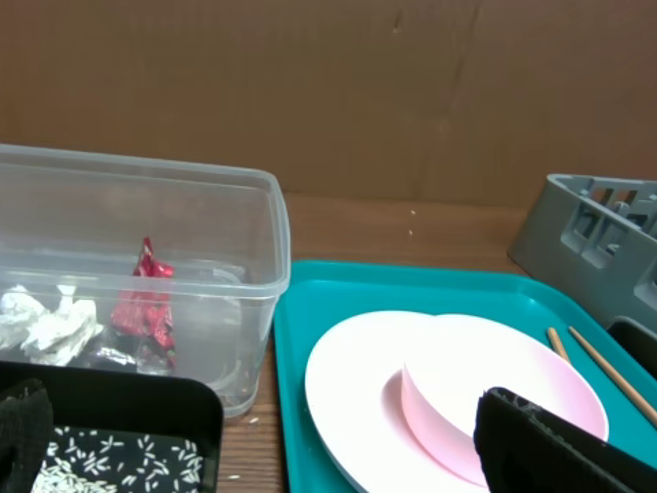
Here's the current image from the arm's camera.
The approach depth from the fingertips to the chopstick located at (645,408) is about 18 cm.
You point straight at the chopstick located at (645,408) after moving 29 cm to the right and 18 cm down.
